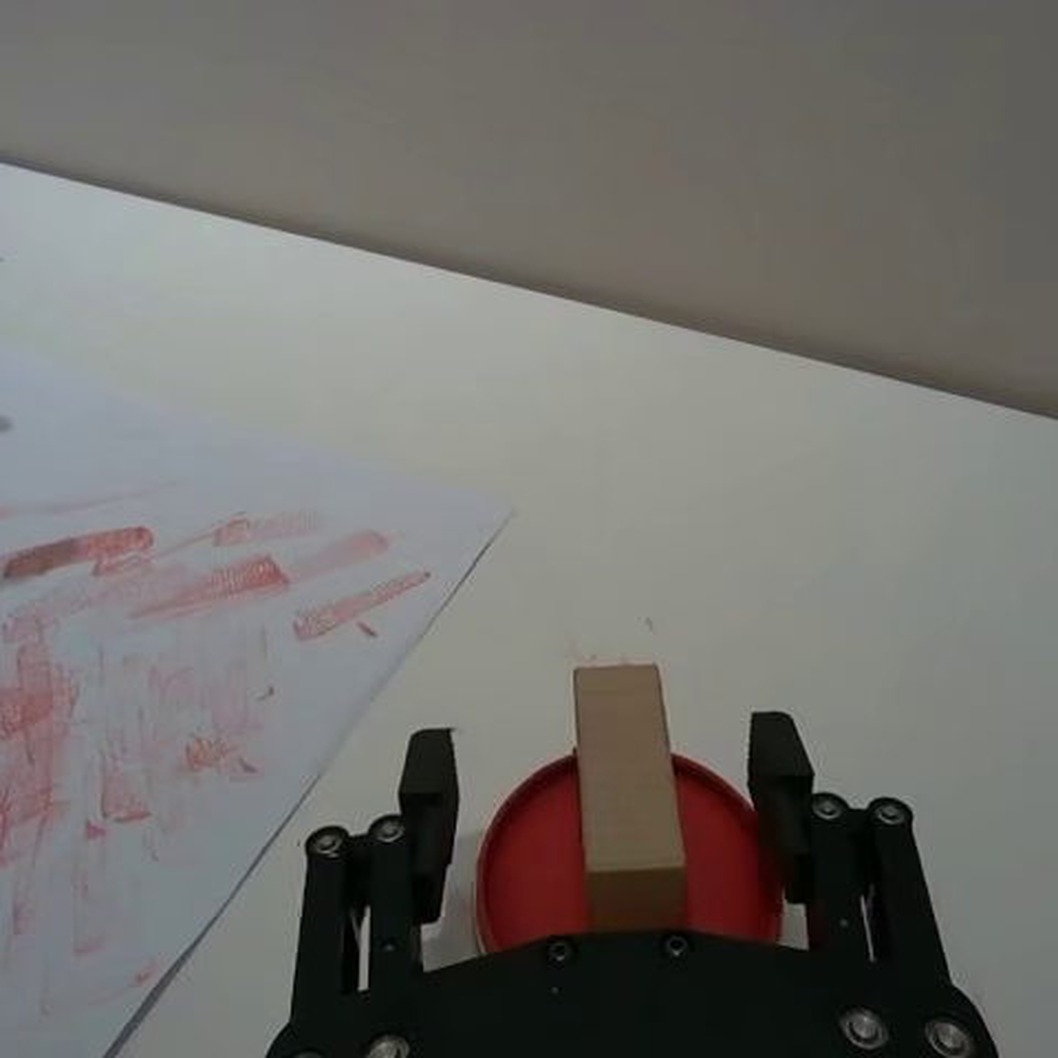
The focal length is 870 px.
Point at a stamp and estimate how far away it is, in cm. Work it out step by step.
Position in the image: (624, 827)
Endpoints: (580, 800), (674, 792)
Apparent size = sqrt((674 - 580)**2 + (800 - 792)**2) = 94 px
Physical size ~ 1.6 cm
Distance from the camera = focal length * physical size / apparent size = 870 * 1.6 / 94 = 14.8 cm
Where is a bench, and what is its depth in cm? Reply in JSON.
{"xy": [891, 554], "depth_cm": 27.1}
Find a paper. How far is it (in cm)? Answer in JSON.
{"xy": [100, 686], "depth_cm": 22.4}
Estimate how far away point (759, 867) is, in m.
0.169
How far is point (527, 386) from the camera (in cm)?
33.1
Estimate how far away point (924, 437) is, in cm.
31.3
